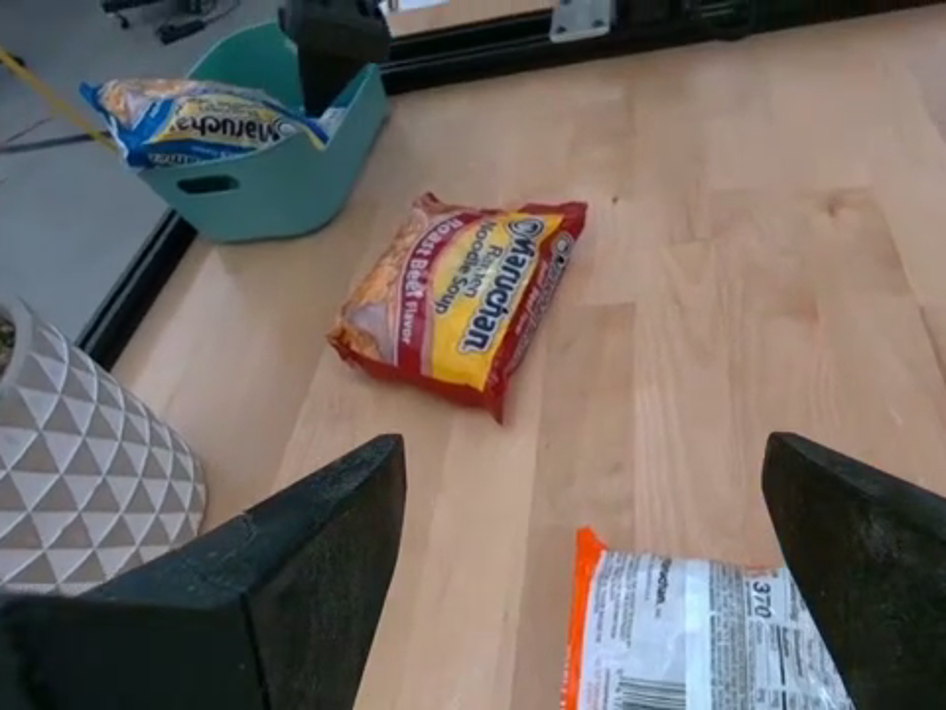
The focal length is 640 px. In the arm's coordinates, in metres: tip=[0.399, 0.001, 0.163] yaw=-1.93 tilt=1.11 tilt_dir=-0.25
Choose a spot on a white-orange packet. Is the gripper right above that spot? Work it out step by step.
White-orange packet: at (704, 634)
Going straight down, the gripper lands at: (651, 696)
Gap right in the image ≈ 0.020 m
Gap up in the image ≈ 0.017 m
Image right, in the arm's axes = (cos(yaw), sin(yaw)) = (cos(-1.93), sin(-1.93)) = (-0.352, -0.936)
Image up, in the arm's axes = (-sin(yaw), cos(yaw)) = (0.936, -0.352)
Move = gap right * image right + gap up * image up = 0.020 * (-0.352, -0.936) + 0.017 * (0.936, -0.352) = (0.009, -0.025) m
New position = tip + move = (0.399, 0.001) + (0.009, -0.025) = (0.408, -0.024) m
Distance to move = sqrt(0.009^2 + (-0.025)^2) = 0.027 m
Lined up (within 0.02 m)? 0.027 >= 0.02, so no
